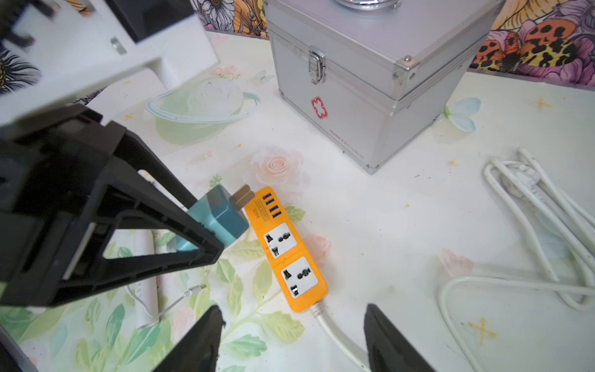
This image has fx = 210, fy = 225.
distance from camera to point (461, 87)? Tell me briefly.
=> The depth of point (461, 87) is 38.6 centimetres.
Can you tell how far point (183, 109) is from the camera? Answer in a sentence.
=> Relative to the camera, point (183, 109) sits at a depth of 45.5 centimetres.
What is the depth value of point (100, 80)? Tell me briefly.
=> Measured from the camera, point (100, 80) is 9.0 centimetres away.
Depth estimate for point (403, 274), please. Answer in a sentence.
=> Seen from the camera, point (403, 274) lies at a depth of 26.1 centimetres.
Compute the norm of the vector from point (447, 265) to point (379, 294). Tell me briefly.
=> From point (447, 265) to point (379, 294) it is 9.3 centimetres.
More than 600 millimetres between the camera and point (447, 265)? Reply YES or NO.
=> NO
